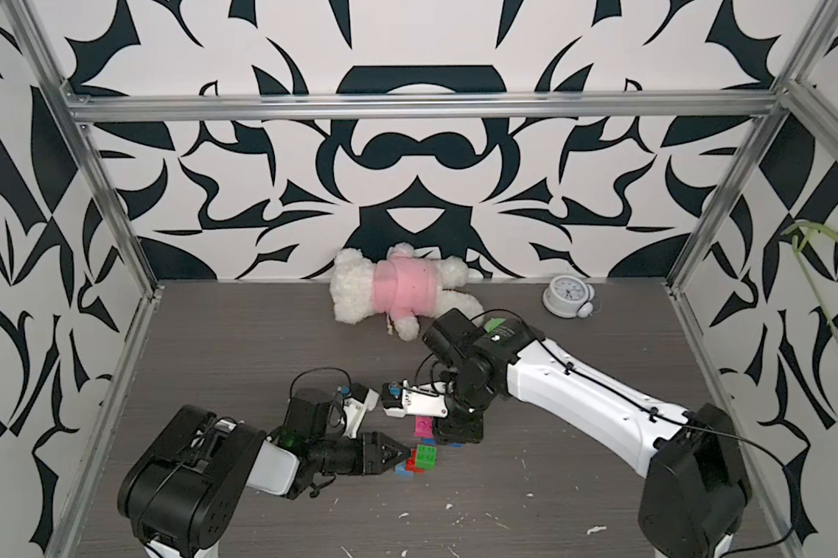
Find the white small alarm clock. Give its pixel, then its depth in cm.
(570, 297), 116.0 cm
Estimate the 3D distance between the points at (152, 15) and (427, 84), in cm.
43.8
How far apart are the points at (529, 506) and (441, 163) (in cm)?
64.1
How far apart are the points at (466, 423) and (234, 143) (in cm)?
66.0
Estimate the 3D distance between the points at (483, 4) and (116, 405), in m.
0.952
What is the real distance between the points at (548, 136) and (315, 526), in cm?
79.3
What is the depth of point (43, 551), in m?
0.909
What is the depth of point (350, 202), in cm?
112.3
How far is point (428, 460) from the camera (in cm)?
91.0
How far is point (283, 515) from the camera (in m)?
0.900
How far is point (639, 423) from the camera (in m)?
0.521
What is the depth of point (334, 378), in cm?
80.4
